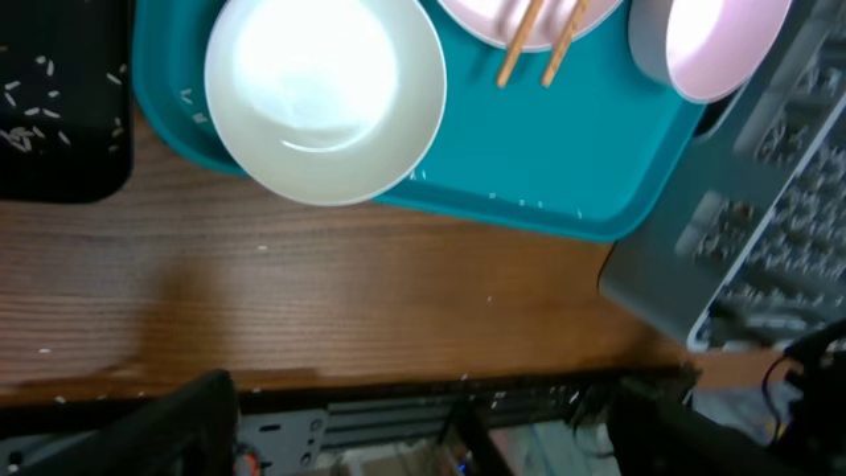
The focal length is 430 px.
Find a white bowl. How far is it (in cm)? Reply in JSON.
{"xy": [327, 66], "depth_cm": 24.6}
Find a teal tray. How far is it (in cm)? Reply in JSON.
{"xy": [550, 160], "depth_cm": 34.7}
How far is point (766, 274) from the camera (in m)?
0.511
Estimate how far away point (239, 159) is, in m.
0.211
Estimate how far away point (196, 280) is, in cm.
28.0
